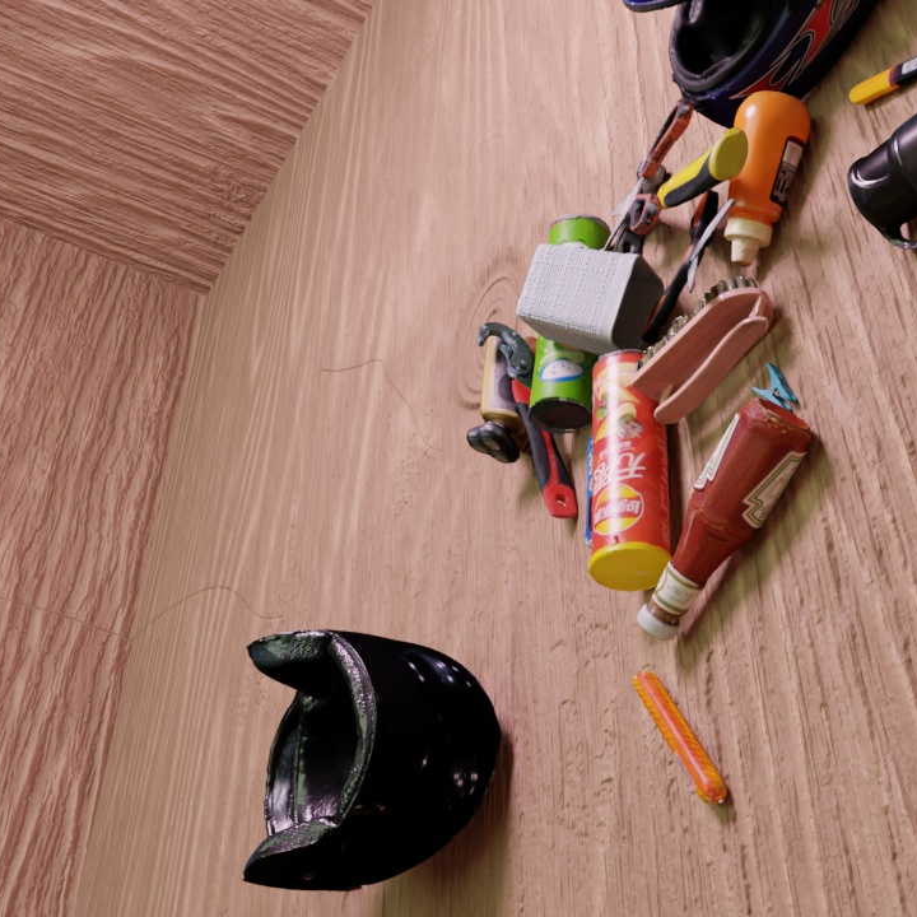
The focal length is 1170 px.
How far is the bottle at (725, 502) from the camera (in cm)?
90.9
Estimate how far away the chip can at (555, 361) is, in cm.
123.4
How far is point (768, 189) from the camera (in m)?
0.99
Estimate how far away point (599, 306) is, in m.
1.09
